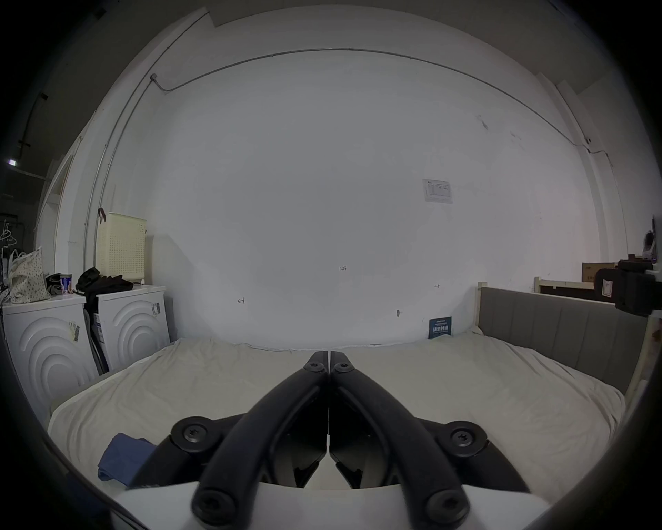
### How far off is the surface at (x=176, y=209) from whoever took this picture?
The depth is 117 centimetres.

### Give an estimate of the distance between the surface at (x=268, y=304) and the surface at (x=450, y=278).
Around 119 centimetres.

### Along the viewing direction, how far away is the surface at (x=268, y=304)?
I'd estimate 116 centimetres.

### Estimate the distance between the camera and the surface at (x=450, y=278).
Around 115 centimetres.

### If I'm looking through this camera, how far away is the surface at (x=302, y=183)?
The depth is 117 centimetres.

